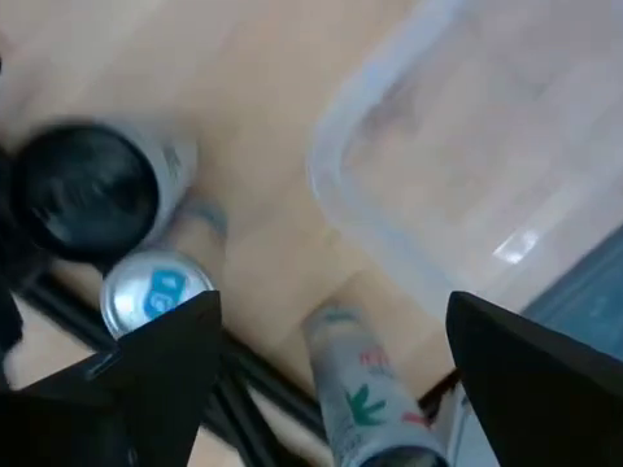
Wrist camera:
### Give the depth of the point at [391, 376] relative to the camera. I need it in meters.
It's about 0.258 meters away.

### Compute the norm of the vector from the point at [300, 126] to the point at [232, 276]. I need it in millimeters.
~127 millimeters

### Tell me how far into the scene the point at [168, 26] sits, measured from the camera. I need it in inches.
Close to 10.6 inches.

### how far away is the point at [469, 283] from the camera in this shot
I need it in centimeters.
It's about 36.6 centimeters away.

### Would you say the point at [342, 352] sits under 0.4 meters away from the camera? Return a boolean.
true

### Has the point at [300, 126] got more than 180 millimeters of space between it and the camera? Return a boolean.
true

